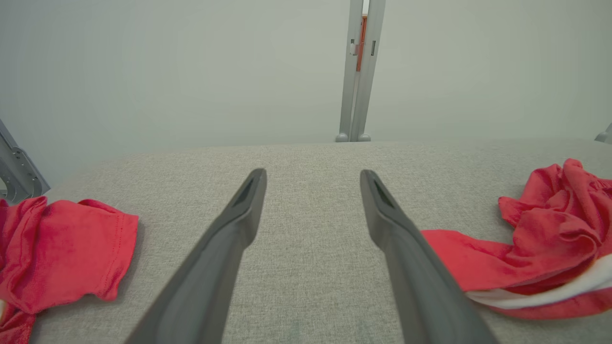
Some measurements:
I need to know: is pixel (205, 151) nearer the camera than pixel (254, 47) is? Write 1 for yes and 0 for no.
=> 1
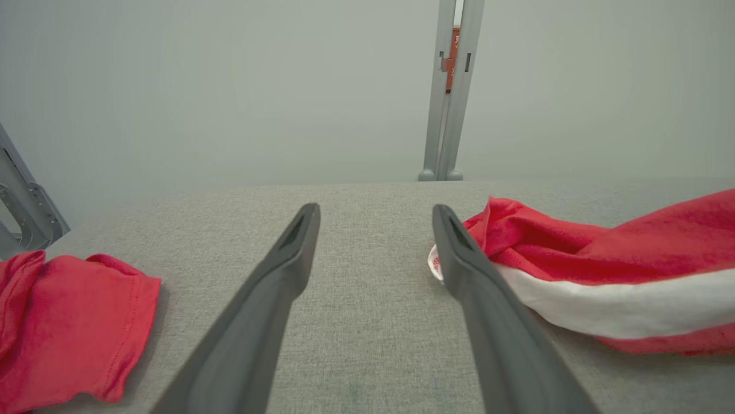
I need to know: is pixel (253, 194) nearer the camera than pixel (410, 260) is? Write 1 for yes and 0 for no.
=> 0
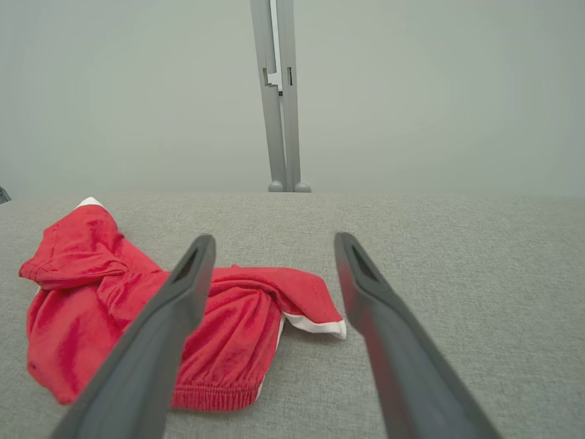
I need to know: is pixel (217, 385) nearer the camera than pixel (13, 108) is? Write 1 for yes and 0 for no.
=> 1
